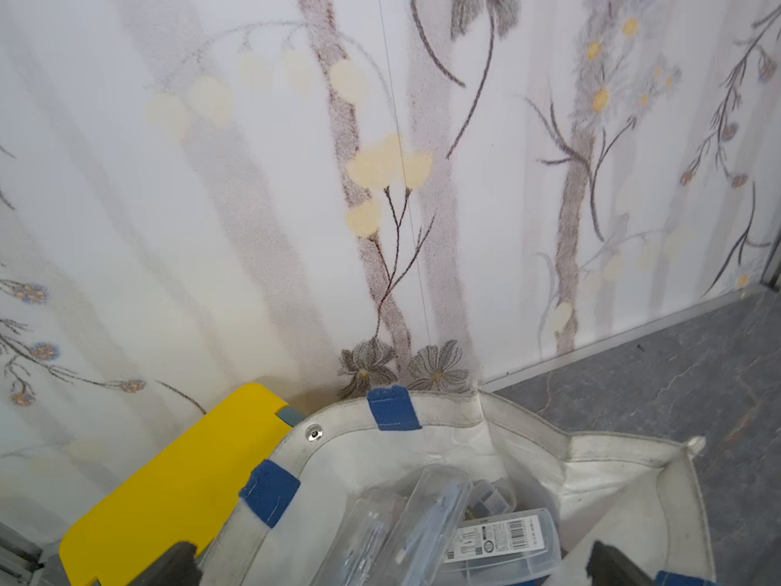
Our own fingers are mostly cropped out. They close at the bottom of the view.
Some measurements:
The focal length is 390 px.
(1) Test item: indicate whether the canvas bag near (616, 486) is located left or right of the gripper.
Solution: right
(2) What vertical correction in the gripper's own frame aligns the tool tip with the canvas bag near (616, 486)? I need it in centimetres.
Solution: down: 11.2
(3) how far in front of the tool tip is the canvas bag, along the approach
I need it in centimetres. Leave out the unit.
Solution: 12.8
